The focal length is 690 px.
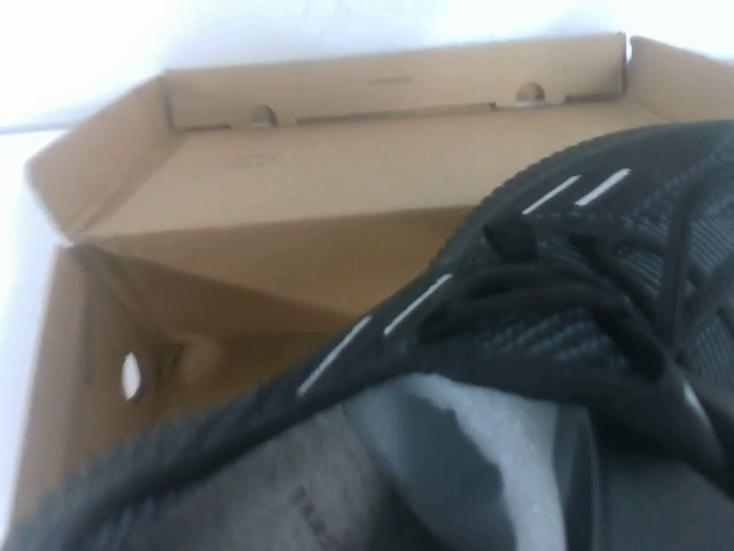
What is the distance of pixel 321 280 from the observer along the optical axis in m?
0.37

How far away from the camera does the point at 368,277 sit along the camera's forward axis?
37.0 centimetres

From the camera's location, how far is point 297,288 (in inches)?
14.96
